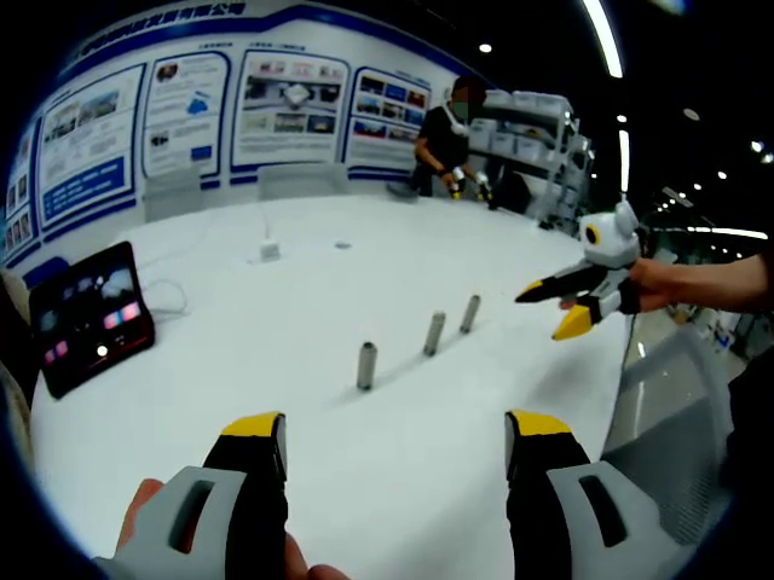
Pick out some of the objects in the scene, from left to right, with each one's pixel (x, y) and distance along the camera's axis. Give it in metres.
- small white box: [270, 251], 0.431 m
- gray mesh chair: [290, 180], 0.950 m
- silver metal cylinder: [368, 353], 0.218 m
- silver metal cylinder: [438, 320], 0.278 m
- silver metal cylinder: [474, 302], 0.325 m
- white storage bin: [480, 133], 2.362 m
- white storage bin: [496, 97], 1.922 m
- white storage bin: [502, 144], 2.215 m
- white storage bin: [526, 100], 1.710 m
- white storage bin: [527, 150], 2.006 m

